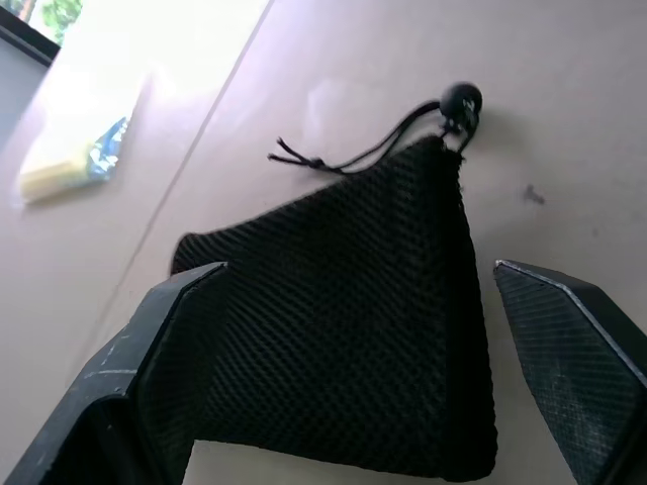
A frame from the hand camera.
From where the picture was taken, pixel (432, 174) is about 4.8 inches away.
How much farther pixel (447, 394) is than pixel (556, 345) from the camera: 1.2 inches.
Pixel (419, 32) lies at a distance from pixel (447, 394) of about 6.5 inches.
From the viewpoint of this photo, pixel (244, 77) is 10.5 inches away.
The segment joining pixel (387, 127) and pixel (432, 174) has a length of 2.5 inches.
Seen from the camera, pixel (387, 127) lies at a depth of 7.0 inches.
